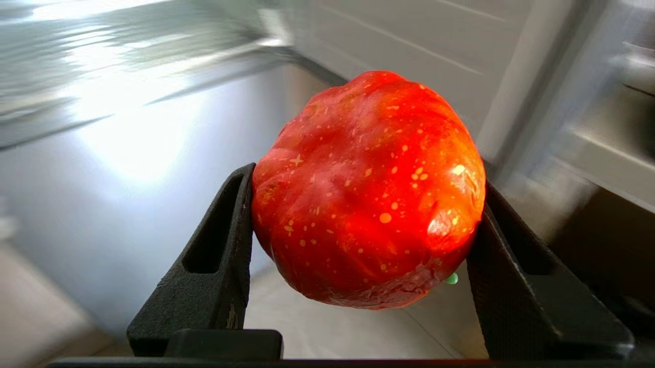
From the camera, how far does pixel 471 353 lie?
3.103ft

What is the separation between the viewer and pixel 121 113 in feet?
1.832

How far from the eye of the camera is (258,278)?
1.124m

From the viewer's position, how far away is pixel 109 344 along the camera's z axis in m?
1.020

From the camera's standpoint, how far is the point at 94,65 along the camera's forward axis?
498 mm

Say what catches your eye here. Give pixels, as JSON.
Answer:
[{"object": "red ribbed toy fruit", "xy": [368, 193]}]

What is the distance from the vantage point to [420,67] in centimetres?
38.6
